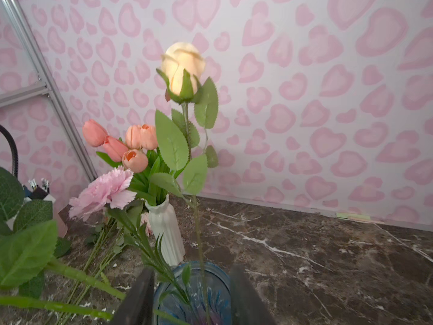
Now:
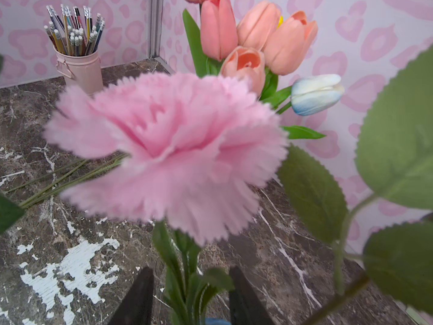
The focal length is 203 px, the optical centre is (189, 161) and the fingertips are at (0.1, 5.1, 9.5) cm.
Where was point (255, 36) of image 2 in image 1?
[134, 141]
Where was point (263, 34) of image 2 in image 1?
[137, 139]
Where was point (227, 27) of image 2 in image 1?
[118, 147]
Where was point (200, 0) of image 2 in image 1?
[100, 144]
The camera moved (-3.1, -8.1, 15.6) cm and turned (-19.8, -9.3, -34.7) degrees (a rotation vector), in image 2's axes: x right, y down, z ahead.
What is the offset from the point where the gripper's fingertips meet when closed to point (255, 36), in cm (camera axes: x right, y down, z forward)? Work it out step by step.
Same point in image 1: (134, 141)
Lens distortion: small
Corrected for the turn = (134, 141) rotated by (19.8, 9.3, 34.7) degrees = (207, 48)
Disparity in x = 207 - 255 = -48 px
Pixels from centre = 207 - 189 = 18 px
Depth = (focal length * move right - pixels from centre * move ahead) / disparity = (203 * (-3.1) - 18 * 15.6) / (-48) = (-629.3 - 280.8) / (-48) = -910.1 / (-48) = 19.0 cm
Right of the camera: about 6.1 cm
Down from the camera: about -10.9 cm
From the fingertips = (right, down, depth) - fingertips = (6.1, -10.9, 19.0) - (0.1, 5.1, 9.5) = (6.0, -16.0, 9.5) cm
Would the fingertips close on that exact spot? no
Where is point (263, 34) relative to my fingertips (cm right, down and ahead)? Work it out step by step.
Same point in image 1: (137, 139)
Lens distortion: small
Corrected for the turn = (137, 139) rotated by (19.8, 9.3, 34.7) degrees = (211, 48)
Disparity in x = 211 - 263 = -52 px
Pixels from centre = 211 - 189 = 22 px
Depth = (focal length * move right - pixels from centre * move ahead) / disparity = (203 * (-3.1) - 22 * 15.6) / (-52) = (-629.3 - 343.2) / (-52) = -972.5 / (-52) = 18.7 cm
Right of the camera: about 6.8 cm
Down from the camera: about -10.9 cm
From the fingertips = (right, down, depth) - fingertips = (6.8, -10.9, 18.7) - (0.1, 5.1, 9.5) = (6.7, -16.0, 9.2) cm
Would the fingertips close on that exact spot? no
